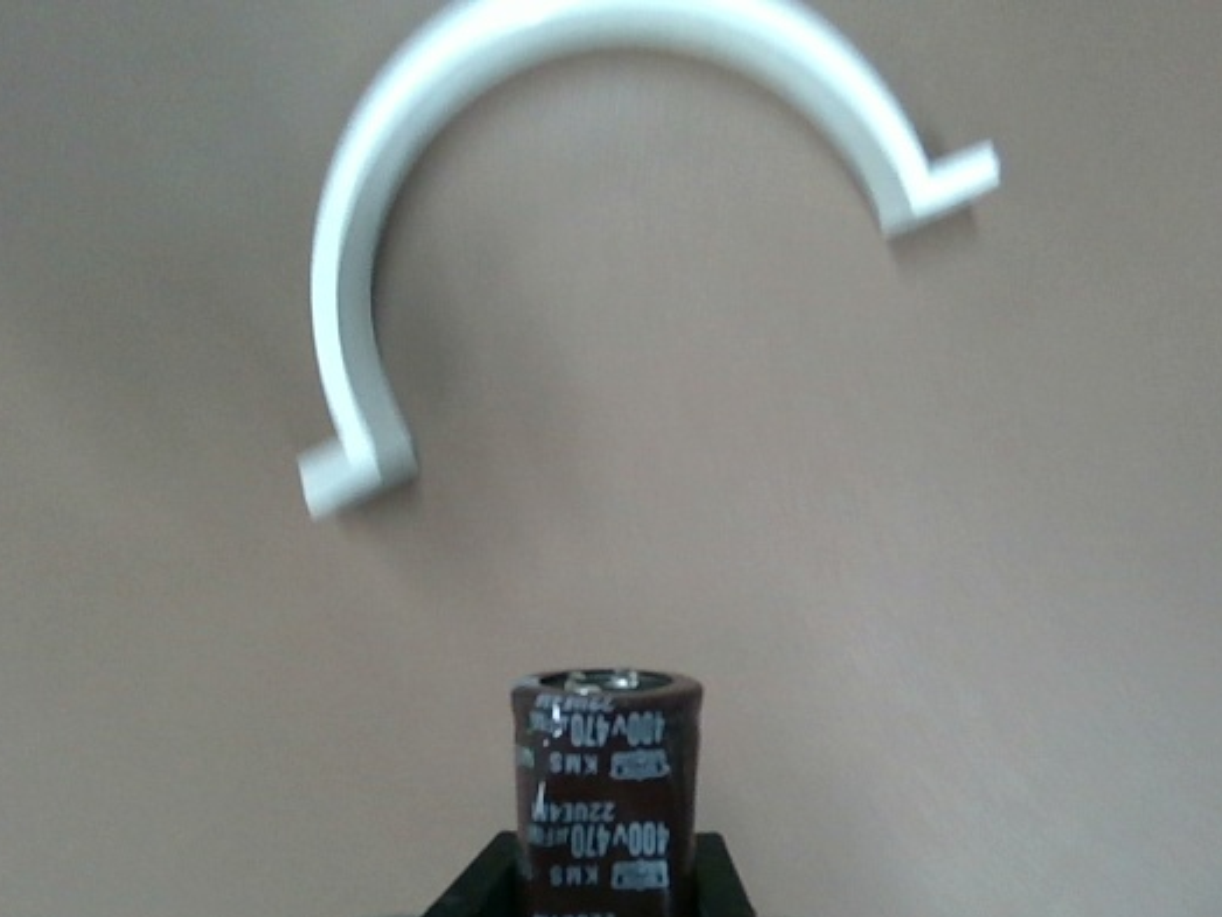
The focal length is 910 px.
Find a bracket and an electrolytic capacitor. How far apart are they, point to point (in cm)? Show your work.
Bracket: pixel (376, 213), depth ≈ 24.2 cm
Electrolytic capacitor: pixel (607, 897), depth ≈ 12.7 cm
Difference in the image plane ≈ 15.8 cm
Depth difference = 24.2 - 12.7 = 11.5 cm
Distance = √(difference in the image plane² + depth difference²) = √(15.8² + 11.5²) = 19.5 cm
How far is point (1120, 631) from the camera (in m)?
0.28
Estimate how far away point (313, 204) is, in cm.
24.7
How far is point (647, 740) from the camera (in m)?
0.13
